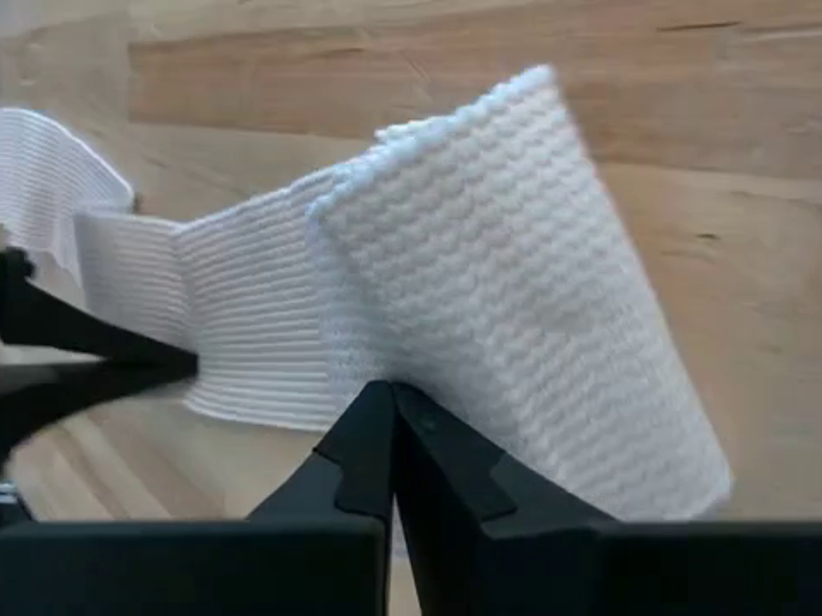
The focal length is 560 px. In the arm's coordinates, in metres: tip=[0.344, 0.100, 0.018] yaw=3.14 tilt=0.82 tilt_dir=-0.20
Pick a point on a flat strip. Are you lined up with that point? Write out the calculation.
Flat strip: at (444, 325)
Spot straight below the gripper: (478, 371)
Error right in the image ≈ 0.010 m (measured parallel to the ground, though from here the point appears left of the landing spot)
Error up in the image ≈ 0.018 m
Image right, in the arm's axes = (cos(yaw), sin(yaw)) = (cos(3.14), sin(3.14)) = (-1.000, 0.002)
Image up, in the arm's axes = (-sin(yaw), cos(yaw)) = (-0.002, -1.000)
Move = error right × image right + error up × image up = 0.010 × (-1.000, 0.002) + 0.018 × (-0.002, -1.000) = (-0.010, -0.018) m
Goal = tip + move = (0.344, 0.100) + (-0.010, -0.018) = (0.334, 0.082) m
Length of the move = √((-0.010)² + (-0.018)²) = 0.021 m
Lined up (within 0.02 m)? 0.021 ≥ 0.02, so no
